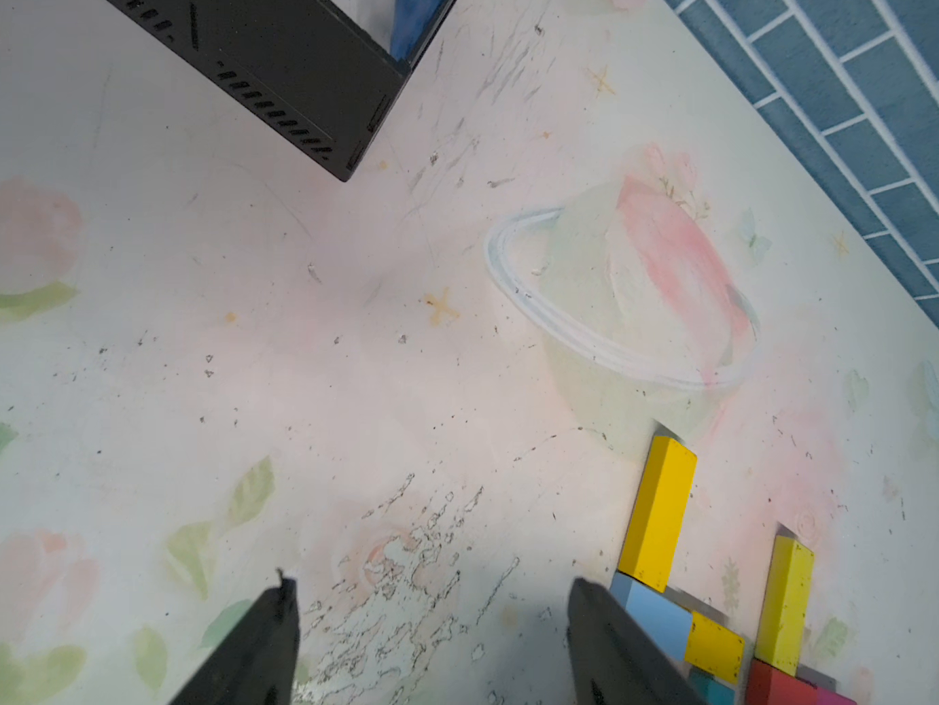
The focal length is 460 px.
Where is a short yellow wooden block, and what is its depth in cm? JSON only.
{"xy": [671, 461], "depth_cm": 31.2}
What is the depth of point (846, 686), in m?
0.393
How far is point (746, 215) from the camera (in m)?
0.403
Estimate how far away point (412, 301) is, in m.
0.260
